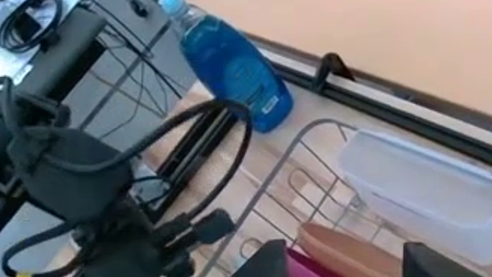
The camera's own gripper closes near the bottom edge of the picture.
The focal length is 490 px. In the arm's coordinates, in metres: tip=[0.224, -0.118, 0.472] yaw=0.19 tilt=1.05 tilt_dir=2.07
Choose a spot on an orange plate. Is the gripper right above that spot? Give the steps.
Orange plate: at (358, 259)
Going straight down, the gripper lands: below the image
Offset right in the image ≈ -0.123 m
Offset up in the image ≈ 0.172 m
Image right, in the arm's axes = (cos(yaw), sin(yaw)) = (cos(0.19), sin(0.19)) = (0.982, 0.189)
Image up, in the arm's axes = (-sin(yaw), cos(yaw)) = (-0.189, 0.982)
Move = offset right × image right + offset up × image up = -0.123 × (0.982, 0.189) + 0.172 × (-0.189, 0.982) = (-0.153, 0.146) m
New position = tip + move = (0.224, -0.118) + (-0.153, 0.146) = (0.071, 0.028) m
Distance to move = √((-0.153)² + 0.146²) = 0.211 m
Lined up (within 0.02 m)? 0.211 ≥ 0.02, so no
